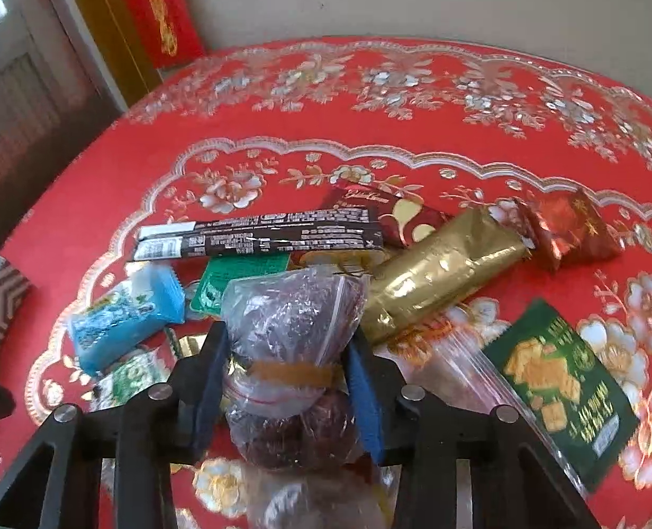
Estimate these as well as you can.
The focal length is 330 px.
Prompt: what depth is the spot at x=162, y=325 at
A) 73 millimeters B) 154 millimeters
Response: B)

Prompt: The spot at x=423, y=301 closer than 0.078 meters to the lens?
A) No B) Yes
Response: A)

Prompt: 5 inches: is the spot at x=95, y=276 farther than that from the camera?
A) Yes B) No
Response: A)

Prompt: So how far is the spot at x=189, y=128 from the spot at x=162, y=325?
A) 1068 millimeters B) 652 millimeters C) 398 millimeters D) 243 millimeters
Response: D)

